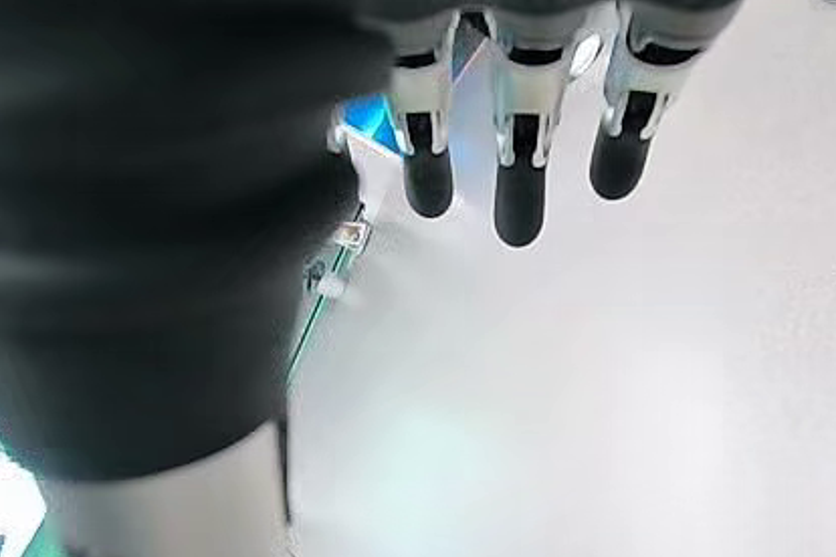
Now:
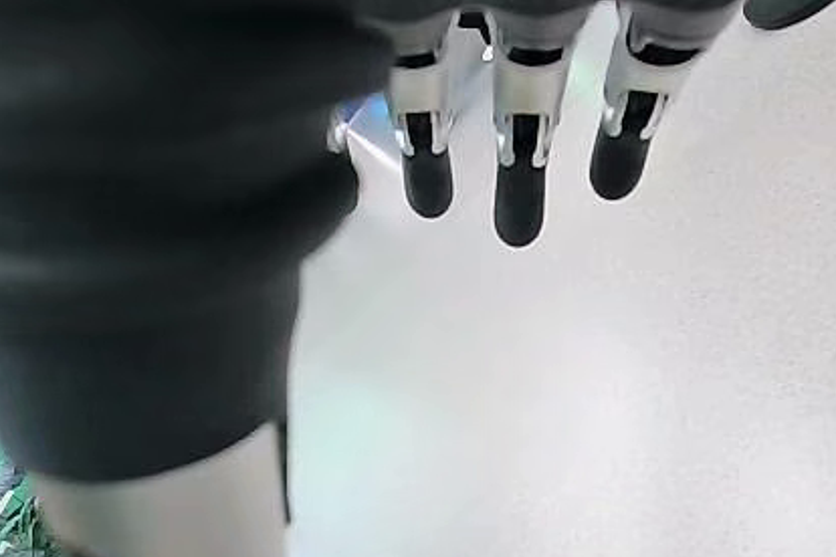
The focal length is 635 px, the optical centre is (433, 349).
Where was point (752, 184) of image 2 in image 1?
out of view
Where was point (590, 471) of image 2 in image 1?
[689, 485]
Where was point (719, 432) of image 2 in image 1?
out of view
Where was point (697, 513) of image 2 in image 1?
[820, 526]
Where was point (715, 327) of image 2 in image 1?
[819, 321]
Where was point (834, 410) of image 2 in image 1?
out of view
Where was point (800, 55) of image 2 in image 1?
out of view
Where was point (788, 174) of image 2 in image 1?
out of view
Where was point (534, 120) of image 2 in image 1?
on the gripper
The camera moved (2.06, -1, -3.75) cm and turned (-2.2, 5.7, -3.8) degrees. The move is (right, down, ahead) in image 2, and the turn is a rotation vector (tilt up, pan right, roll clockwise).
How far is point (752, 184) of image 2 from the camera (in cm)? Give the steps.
In image 1: out of view, so can't triangulate
Estimated depth: about 116.6 cm
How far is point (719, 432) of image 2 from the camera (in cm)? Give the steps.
In image 1: out of view, so can't triangulate
Estimated depth: about 95.1 cm
